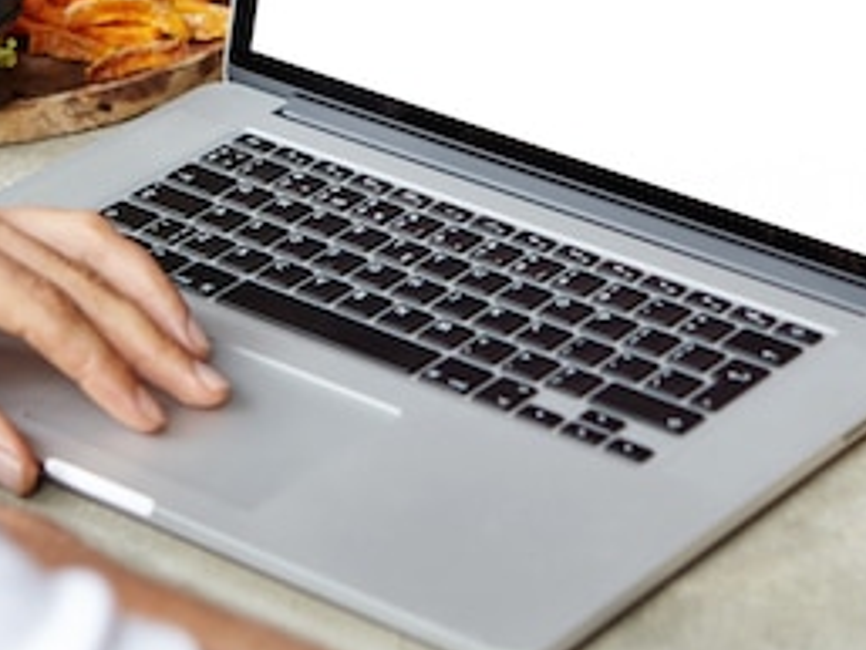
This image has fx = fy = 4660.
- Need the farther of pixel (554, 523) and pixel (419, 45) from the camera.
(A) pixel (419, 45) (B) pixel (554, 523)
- A
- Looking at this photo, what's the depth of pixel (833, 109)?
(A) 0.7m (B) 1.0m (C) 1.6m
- C
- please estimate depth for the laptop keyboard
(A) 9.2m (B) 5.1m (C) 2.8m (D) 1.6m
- D
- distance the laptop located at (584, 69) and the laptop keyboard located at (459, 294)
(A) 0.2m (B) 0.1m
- B
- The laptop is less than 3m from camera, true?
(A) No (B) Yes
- B
